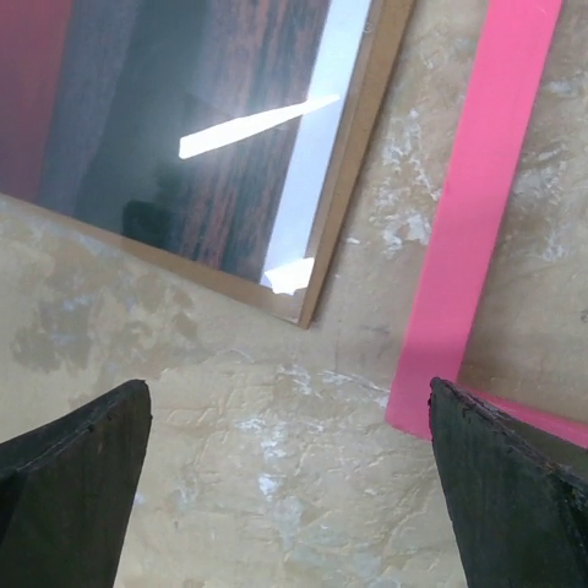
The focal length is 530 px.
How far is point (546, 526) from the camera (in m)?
0.078
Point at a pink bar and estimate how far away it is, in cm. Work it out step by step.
Location: (434, 315)
Edges: (439, 204), (500, 221)
Apparent size = √((500 − 439)² + (221 − 204)²) = 63 px
True size ≈ 2.0 cm
Distance = focal length × true size ÷ apparent size = 530 × 2.0 ÷ 63 = 16.8 cm
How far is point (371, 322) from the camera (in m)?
0.206
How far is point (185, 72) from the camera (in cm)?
22.8
